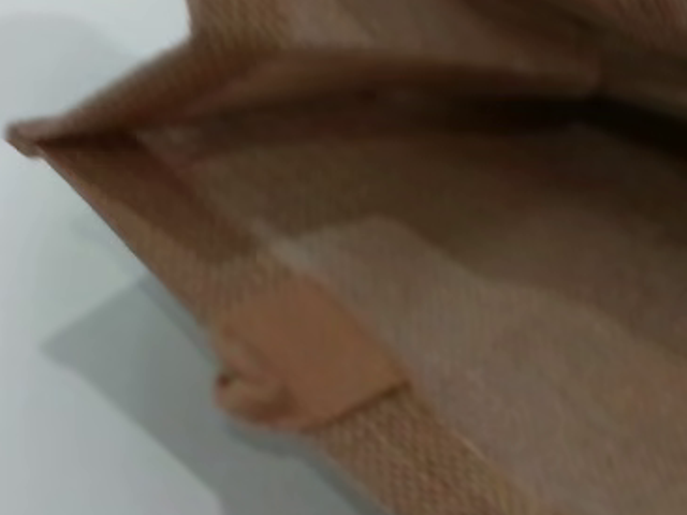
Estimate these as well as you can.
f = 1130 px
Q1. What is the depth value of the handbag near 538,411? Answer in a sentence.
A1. I'd estimate 0.253 meters.

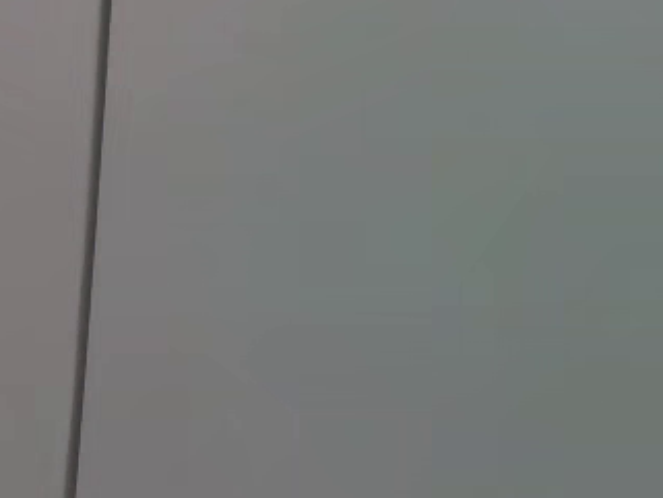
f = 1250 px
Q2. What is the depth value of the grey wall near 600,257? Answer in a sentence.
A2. I'd estimate 0.337 meters.

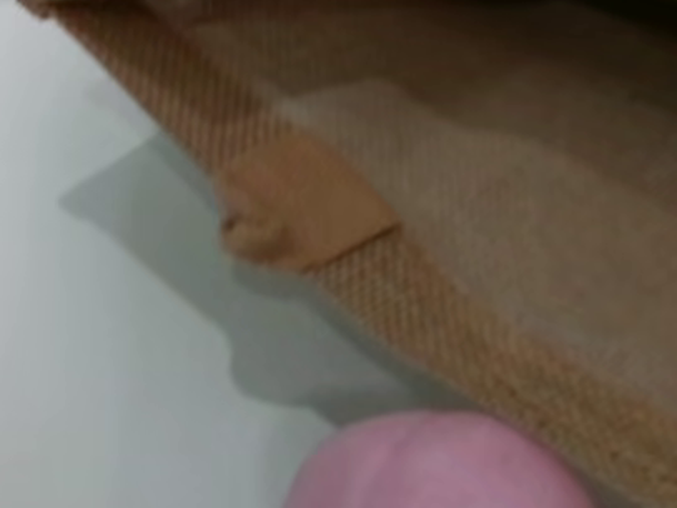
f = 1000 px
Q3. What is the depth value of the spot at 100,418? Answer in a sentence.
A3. I'd estimate 0.234 meters.

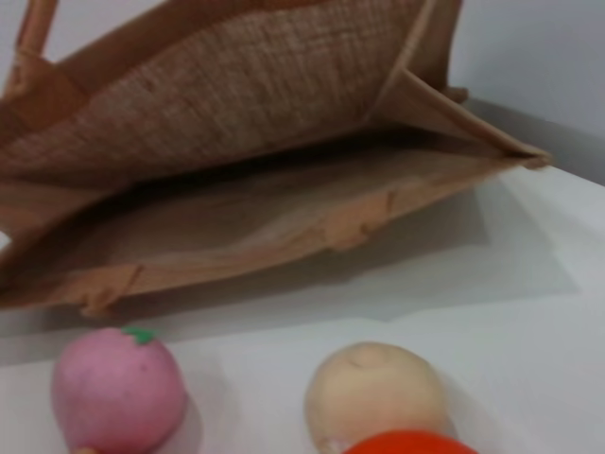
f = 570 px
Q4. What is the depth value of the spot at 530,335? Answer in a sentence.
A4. I'd estimate 0.305 meters.

